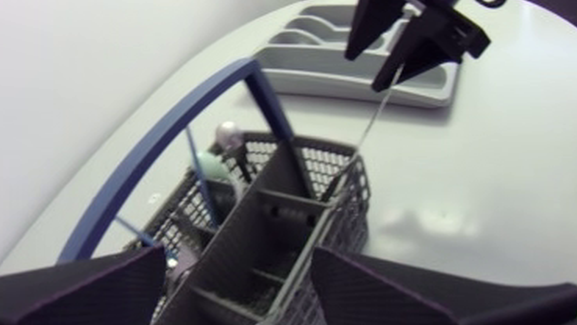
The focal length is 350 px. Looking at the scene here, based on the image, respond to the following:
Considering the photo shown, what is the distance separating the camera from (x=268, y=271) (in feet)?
1.076

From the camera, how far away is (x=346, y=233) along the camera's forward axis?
11.49 inches

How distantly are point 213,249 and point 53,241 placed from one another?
16.37 inches

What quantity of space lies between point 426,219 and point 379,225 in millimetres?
52

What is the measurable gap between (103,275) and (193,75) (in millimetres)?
771

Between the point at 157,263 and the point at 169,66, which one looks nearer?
the point at 157,263

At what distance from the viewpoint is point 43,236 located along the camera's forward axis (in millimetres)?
512

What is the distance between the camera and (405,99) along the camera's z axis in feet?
1.554

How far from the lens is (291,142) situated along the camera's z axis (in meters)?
0.322

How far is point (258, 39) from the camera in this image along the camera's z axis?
32.49 inches

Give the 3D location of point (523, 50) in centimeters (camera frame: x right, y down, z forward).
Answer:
(42.7, -19.5, 51.2)

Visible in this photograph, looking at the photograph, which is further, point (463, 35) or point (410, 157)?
point (410, 157)

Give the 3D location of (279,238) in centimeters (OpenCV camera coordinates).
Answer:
(-0.8, 7.1, 32.9)

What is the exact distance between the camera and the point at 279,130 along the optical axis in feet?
1.025

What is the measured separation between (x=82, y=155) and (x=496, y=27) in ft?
2.945

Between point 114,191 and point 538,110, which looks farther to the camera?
point 538,110

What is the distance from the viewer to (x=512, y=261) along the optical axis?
289 millimetres
